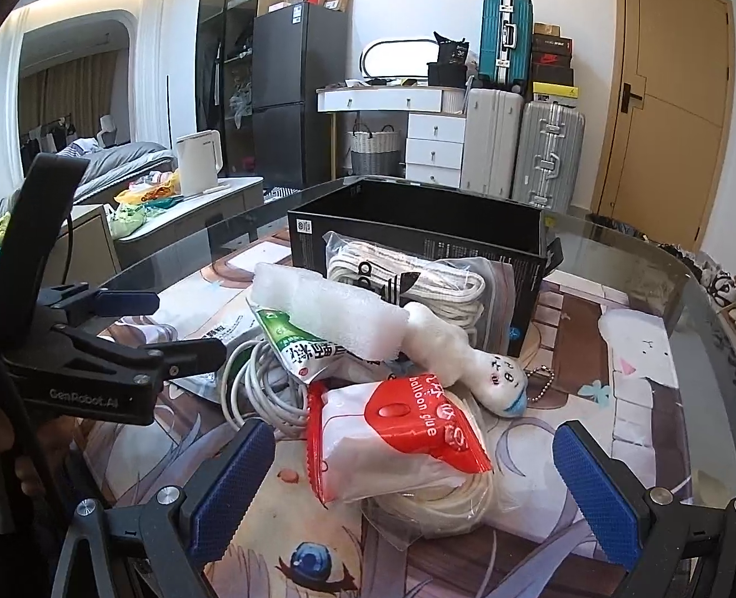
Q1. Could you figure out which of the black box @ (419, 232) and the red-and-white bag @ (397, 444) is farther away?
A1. The black box

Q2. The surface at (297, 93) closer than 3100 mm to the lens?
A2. Yes

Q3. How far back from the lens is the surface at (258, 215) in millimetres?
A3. 494 mm

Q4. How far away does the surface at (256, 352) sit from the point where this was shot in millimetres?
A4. 165 mm

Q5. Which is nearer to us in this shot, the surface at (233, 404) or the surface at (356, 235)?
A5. The surface at (233, 404)

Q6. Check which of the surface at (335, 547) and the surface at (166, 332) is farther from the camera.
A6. The surface at (166, 332)

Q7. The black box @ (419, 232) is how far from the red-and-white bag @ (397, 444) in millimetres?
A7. 130 mm

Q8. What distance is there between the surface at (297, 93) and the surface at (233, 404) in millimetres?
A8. 2394 mm

